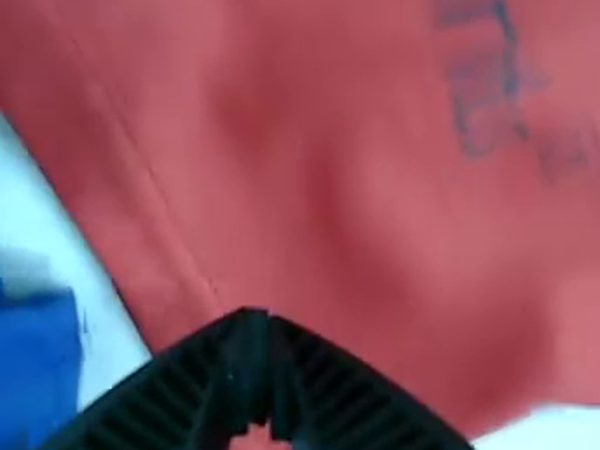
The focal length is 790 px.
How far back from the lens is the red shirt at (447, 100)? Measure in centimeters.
15.6 centimeters
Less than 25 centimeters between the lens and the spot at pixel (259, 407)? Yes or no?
Yes
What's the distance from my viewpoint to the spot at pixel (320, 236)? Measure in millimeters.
170 millimeters
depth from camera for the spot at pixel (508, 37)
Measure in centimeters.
15.1 centimeters
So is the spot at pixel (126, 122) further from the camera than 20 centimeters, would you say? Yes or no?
No
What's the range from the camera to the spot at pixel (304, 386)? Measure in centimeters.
10.9 centimeters
